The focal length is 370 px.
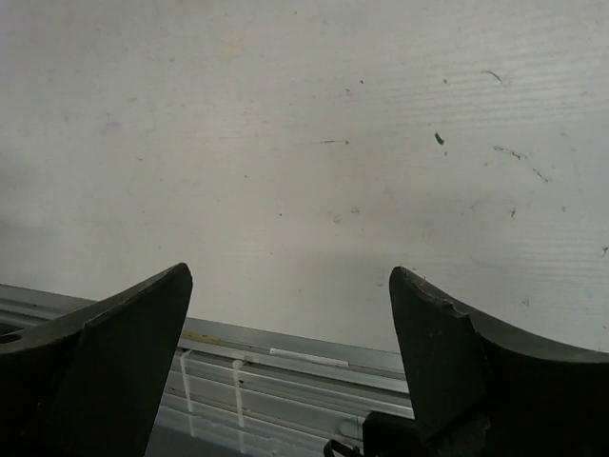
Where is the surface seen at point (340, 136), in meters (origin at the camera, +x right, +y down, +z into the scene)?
(0.025, -0.069, 0.263)

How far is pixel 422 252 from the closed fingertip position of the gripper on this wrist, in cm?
13.4

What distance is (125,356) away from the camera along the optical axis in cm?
9.8

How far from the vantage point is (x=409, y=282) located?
12.7 cm

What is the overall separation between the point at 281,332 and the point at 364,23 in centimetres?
24.2

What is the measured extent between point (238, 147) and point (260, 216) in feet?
0.193

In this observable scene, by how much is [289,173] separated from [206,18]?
14.1 cm

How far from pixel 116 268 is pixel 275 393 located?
0.709 feet

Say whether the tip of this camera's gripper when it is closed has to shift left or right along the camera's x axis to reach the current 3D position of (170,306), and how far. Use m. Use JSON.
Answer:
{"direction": "left", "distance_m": 0.041}

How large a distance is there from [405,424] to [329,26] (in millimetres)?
293

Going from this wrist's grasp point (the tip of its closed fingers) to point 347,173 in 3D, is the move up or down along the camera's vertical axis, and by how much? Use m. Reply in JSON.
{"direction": "up", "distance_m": 0.060}

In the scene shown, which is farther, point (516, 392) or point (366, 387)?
point (366, 387)

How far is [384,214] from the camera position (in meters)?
0.259

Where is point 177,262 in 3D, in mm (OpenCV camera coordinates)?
(-122, 27, 357)

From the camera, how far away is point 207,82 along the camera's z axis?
0.995 ft

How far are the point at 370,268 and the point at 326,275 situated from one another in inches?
1.40

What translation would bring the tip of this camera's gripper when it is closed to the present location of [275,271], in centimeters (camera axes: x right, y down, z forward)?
(-1.8, 1.4, 15.9)

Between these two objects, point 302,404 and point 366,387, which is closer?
point 366,387

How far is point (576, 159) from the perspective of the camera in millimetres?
205

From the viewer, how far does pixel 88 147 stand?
38.3 centimetres

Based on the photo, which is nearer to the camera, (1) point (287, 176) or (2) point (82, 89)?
(1) point (287, 176)

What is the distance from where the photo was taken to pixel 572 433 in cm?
5.5

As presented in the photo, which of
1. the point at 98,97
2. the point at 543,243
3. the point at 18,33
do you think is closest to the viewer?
the point at 543,243

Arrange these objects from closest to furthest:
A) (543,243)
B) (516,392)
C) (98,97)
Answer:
(516,392) < (543,243) < (98,97)

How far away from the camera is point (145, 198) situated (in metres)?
0.360

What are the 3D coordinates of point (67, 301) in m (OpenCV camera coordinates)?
(-0.295, 0.083, 0.457)

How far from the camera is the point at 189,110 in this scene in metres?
0.317
